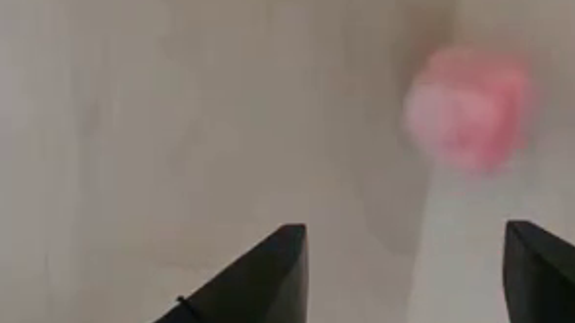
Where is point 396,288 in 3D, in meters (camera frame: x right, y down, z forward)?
(0.032, 0.037, 0.182)

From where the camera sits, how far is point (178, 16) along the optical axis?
172mm

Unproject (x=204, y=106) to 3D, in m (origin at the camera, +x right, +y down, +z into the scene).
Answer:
(-0.023, -0.015, 0.180)

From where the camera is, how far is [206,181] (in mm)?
188

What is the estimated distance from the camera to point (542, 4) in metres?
0.14

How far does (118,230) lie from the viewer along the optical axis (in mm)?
204

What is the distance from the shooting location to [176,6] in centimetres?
17.2

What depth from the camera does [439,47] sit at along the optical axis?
0.15 metres

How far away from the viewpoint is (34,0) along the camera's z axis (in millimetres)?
184

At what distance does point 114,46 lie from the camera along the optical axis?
181 millimetres

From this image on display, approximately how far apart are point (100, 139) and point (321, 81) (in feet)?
0.23

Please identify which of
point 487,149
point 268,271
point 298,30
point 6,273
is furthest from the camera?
point 6,273

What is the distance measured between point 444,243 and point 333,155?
0.129 ft

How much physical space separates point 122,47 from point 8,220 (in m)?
0.08

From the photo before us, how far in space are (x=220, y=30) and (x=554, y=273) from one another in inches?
4.53

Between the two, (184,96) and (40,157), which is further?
(40,157)

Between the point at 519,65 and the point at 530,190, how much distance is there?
0.03 m

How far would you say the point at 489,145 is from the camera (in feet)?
0.44

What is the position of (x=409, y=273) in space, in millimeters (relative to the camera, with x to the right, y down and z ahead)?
(35, 32, 179)

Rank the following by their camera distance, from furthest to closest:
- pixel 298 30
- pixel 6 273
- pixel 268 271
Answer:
pixel 6 273 → pixel 298 30 → pixel 268 271

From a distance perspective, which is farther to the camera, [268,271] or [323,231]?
[323,231]

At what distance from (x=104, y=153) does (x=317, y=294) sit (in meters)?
0.08
